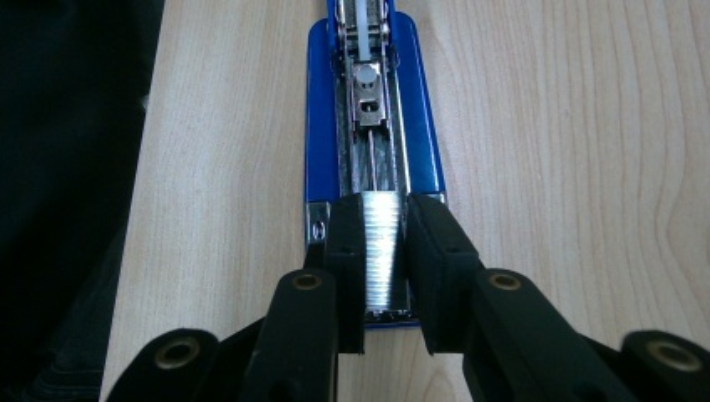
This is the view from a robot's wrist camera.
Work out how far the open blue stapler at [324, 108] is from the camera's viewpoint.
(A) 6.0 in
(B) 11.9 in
A

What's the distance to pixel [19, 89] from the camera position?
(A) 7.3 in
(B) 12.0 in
A

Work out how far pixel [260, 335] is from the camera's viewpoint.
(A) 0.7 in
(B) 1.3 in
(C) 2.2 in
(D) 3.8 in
C

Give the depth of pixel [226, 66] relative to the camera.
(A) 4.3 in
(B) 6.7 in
B

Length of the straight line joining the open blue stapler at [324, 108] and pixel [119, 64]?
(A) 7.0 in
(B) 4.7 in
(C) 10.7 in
A

